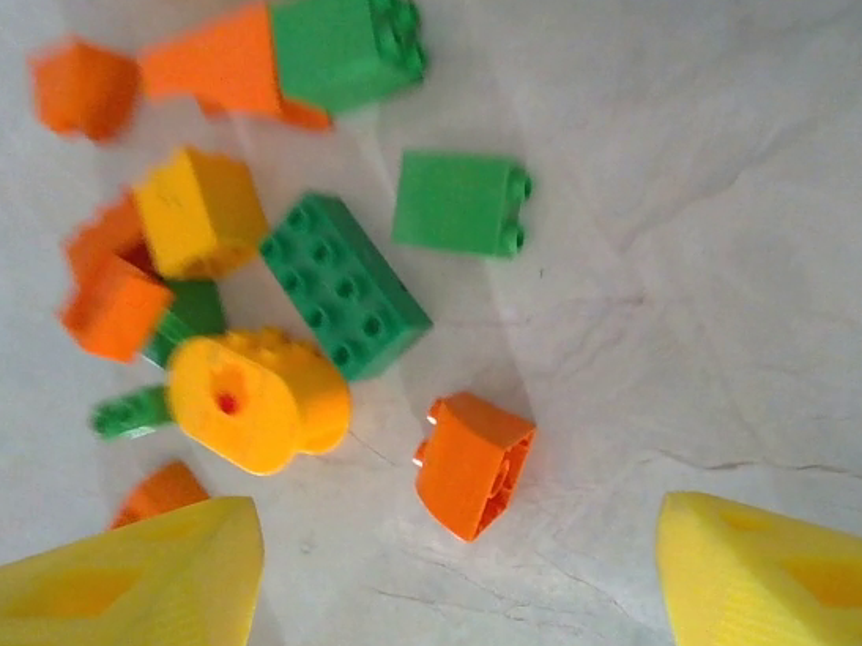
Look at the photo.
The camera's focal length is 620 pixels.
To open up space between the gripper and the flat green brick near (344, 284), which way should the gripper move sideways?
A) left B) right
B)
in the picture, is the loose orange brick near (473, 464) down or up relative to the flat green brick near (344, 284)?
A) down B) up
A)
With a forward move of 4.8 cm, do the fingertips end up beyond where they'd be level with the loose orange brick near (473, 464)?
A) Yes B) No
B)
